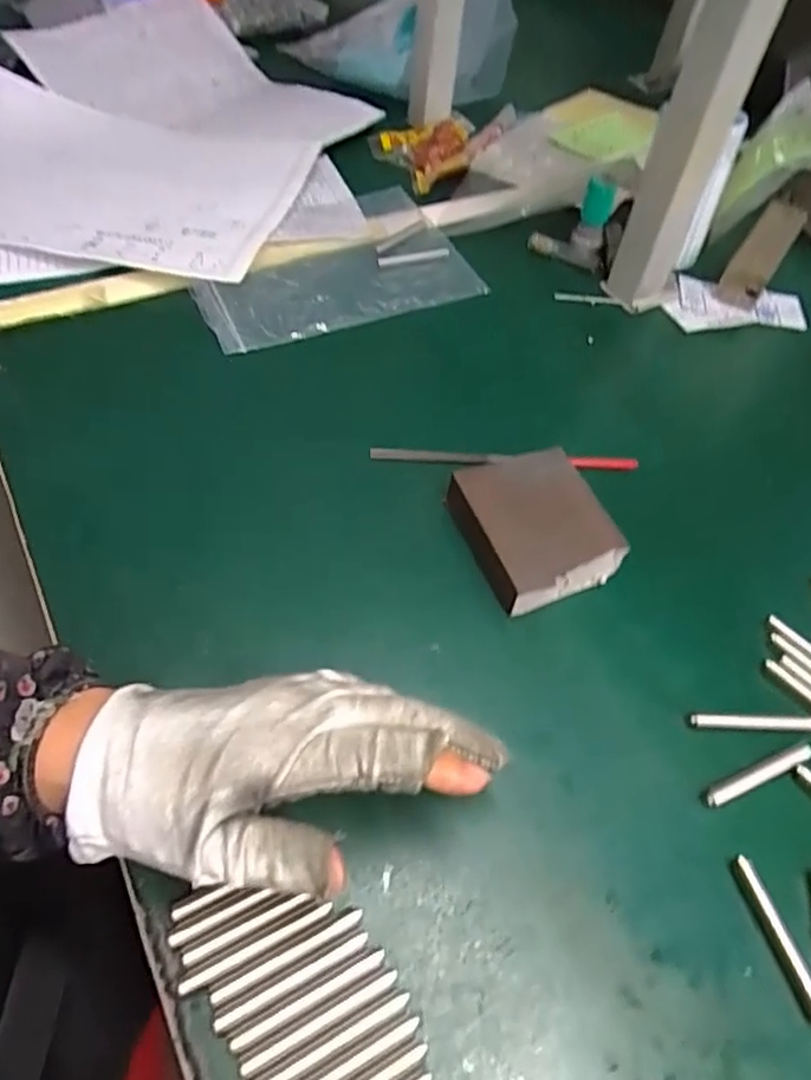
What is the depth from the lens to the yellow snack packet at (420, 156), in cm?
61.0
